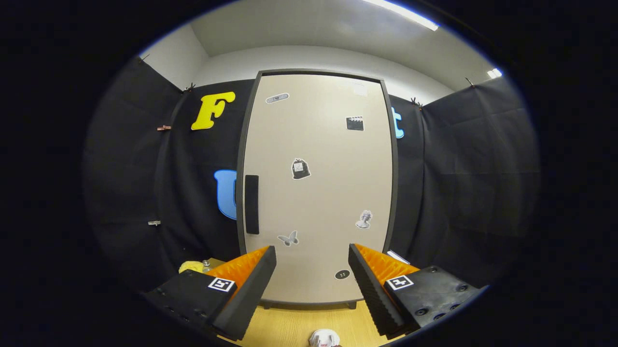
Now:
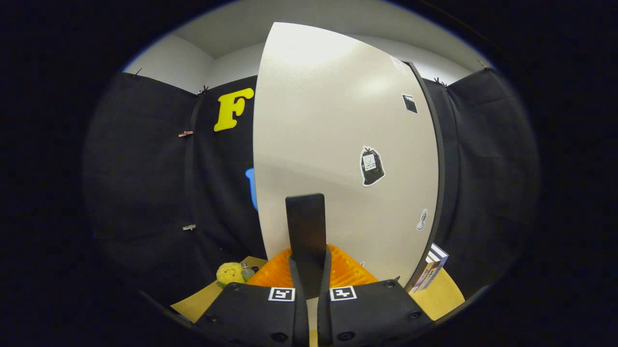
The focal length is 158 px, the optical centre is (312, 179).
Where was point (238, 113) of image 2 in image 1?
[217, 114]
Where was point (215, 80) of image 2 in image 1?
[202, 79]
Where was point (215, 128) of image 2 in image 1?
[192, 126]
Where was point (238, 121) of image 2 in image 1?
[215, 122]
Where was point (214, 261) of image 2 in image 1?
[176, 259]
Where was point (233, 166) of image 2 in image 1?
[203, 167]
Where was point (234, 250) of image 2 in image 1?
[196, 250]
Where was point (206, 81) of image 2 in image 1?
[195, 79]
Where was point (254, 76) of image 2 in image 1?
[239, 81]
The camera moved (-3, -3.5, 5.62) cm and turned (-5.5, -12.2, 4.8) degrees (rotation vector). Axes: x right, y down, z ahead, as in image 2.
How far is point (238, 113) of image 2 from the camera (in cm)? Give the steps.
Same point in image 1: (217, 114)
Lens distortion: too large to triangulate
Depth by eye ≈ 75.3 cm
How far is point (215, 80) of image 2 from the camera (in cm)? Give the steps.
Same point in image 1: (202, 79)
Lens distortion: too large to triangulate
Depth by eye ≈ 77.3 cm
